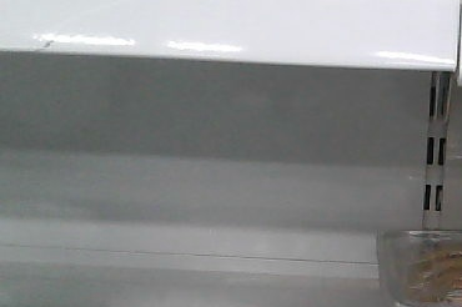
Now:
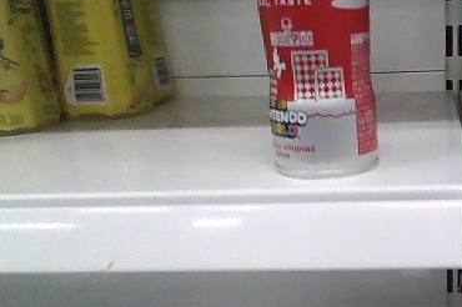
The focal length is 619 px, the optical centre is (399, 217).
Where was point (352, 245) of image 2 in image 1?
[330, 38]
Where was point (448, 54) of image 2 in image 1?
out of view
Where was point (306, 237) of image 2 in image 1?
[278, 26]
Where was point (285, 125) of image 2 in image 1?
out of view
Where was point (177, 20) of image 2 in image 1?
out of view
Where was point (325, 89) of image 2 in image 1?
out of view
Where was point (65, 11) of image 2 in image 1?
out of view
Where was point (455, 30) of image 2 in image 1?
out of view
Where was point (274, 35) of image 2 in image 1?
out of view
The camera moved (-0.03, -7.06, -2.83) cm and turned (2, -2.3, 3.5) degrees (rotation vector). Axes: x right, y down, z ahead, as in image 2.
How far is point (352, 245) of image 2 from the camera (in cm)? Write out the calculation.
Match in image 1: (330, 38)
Lens distortion: small
Corrected for the turn = (330, 38) rotated by (-2, 2.3, -3.5) degrees = (346, 66)
Disparity in y = 66 - 245 = -179 px
Pixels from centre = 66 - 217 = -151 px
Depth = (focal length * move down - pixels from centre * move ahead) / disparity = (619 * (-7.06) - (-151) * (-2.83)) / (-179) = (-4370.14 - 427.33) / (-179) = -4797.47 / (-179) = 26.8 cm
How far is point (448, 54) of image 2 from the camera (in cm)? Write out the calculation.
Match in image 1: out of view, so can't triangulate
Depth by eye ≈ 58.9 cm
